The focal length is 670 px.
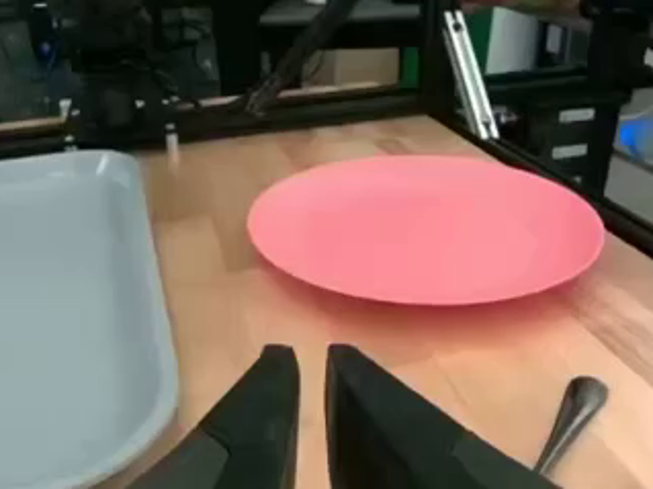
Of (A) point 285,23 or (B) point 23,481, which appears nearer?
(B) point 23,481

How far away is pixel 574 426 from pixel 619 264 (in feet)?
0.60

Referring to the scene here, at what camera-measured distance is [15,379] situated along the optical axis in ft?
1.14

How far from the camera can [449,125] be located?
2.499ft

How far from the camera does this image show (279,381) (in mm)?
89

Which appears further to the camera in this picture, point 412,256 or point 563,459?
point 412,256

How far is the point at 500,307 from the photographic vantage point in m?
0.41

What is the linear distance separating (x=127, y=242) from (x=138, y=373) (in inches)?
6.38

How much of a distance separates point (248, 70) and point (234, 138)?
0.45m

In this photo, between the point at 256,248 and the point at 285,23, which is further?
the point at 285,23

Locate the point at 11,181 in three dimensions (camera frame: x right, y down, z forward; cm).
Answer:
(-29.5, -6.0, 59.1)

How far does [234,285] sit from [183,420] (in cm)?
13.4

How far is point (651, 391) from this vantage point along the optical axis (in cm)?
33.1

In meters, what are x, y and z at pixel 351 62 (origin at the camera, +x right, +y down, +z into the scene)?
(0.035, -0.286, 1.059)

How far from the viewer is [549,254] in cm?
45.5

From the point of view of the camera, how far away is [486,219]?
20.84 inches

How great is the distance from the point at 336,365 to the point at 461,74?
679 millimetres

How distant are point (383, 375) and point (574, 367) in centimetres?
28.8

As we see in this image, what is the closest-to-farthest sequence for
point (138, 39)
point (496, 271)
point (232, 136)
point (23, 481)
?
point (23, 481) → point (496, 271) → point (138, 39) → point (232, 136)

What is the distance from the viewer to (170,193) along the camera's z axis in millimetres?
585

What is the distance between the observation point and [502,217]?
0.53 meters

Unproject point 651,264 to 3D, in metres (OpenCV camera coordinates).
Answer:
(0.209, 0.014, 0.454)

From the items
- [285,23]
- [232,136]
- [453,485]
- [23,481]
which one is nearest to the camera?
[453,485]
